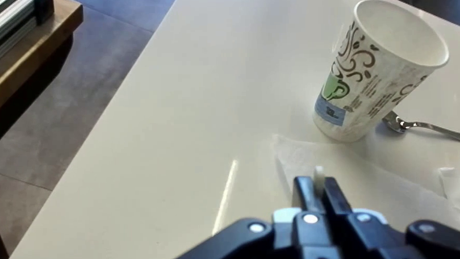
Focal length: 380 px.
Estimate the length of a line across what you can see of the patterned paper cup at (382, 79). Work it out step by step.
Real size ≈ 12.3 cm
Opposite edges: (358, 139), (410, 12)
Size in the image = √((410 − 358)² + (139 − 12)²) = 137 px
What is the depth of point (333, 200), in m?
0.14
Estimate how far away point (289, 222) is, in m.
0.14
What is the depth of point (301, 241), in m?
0.11
